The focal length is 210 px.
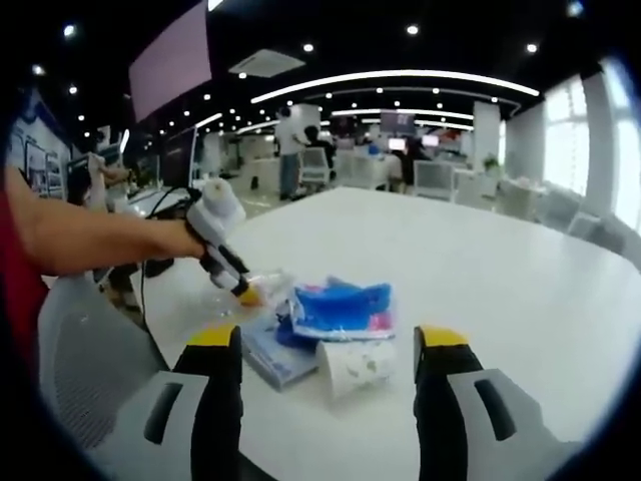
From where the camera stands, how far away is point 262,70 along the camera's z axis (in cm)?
268.6

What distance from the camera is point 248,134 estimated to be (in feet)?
15.354

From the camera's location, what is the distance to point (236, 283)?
282 millimetres

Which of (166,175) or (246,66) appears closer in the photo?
(166,175)

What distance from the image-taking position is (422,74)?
2720mm

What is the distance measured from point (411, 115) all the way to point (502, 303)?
3.377m

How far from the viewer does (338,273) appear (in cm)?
44.4

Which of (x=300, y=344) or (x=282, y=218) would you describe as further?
(x=282, y=218)

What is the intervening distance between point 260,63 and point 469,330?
377.1 cm

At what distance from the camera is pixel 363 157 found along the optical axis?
244.4cm

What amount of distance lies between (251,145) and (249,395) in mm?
5478

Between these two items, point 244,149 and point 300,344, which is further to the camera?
point 244,149

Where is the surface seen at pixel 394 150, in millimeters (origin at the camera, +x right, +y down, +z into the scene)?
(975, -1210, 2716)

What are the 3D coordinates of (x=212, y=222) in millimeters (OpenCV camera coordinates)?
(-144, -18, 246)

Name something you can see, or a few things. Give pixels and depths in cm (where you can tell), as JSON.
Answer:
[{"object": "bottle", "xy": [262, 287], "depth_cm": 33.7}, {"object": "table", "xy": [481, 261], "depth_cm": 44.6}, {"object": "cup", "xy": [358, 363], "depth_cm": 18.6}, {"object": "grey chair", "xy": [90, 371]}, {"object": "blue packet", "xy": [341, 306], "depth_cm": 27.3}]

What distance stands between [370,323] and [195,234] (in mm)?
262

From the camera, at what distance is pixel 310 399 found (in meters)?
0.194

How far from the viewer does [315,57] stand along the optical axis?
2714 mm
